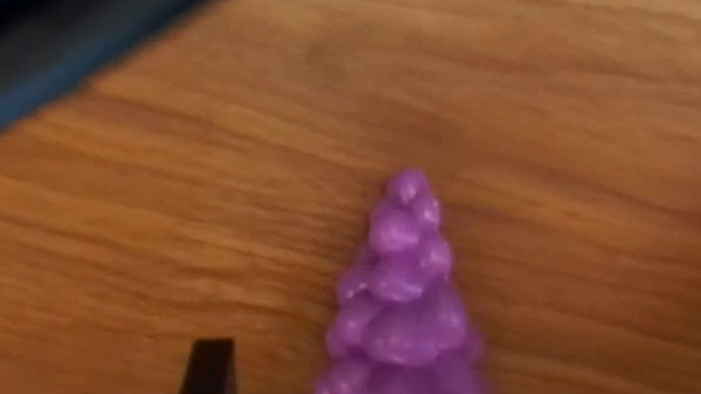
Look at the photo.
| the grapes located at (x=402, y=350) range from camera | 0.179 m. |
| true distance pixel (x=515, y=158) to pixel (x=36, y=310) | 0.124 m. |
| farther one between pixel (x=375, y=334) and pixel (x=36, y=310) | Pixel (x=36, y=310). |
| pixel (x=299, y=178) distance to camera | 0.216 m. |
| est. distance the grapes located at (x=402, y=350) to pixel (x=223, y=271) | 0.058 m. |
